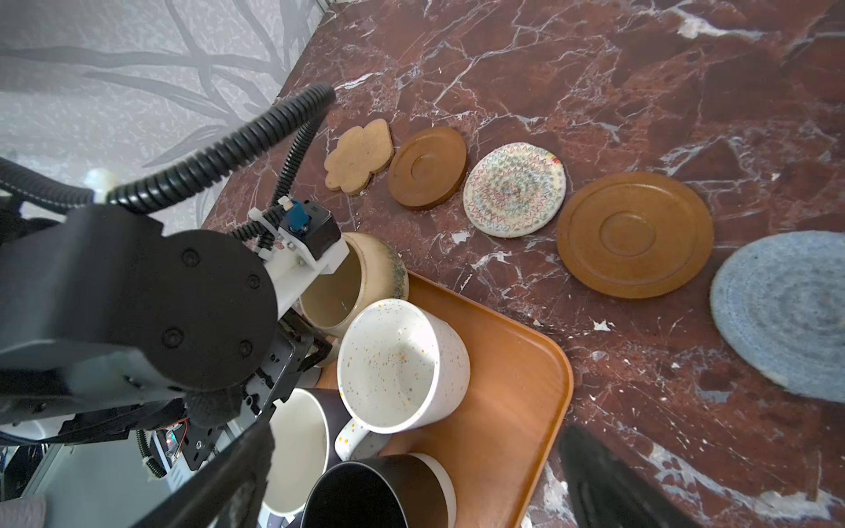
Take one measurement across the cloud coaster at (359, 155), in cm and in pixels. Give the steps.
True span ≈ 12.6 cm
Edges: (327, 186), (389, 126)
Span in the image = sqrt((389 - 327)^2 + (186 - 126)^2) = 86 px
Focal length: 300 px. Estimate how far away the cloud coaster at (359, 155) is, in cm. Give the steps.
Depth = focal length * true span / span in the image = 300 * 12.6 / 86 = 44.0 cm
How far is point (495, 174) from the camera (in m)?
0.33
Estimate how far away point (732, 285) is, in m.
0.22
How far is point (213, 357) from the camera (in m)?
0.11
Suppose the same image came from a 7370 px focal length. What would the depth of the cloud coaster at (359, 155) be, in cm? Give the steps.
Depth = focal length * true span / span in the image = 7370 * 12.6 / 86 = 1079.8 cm
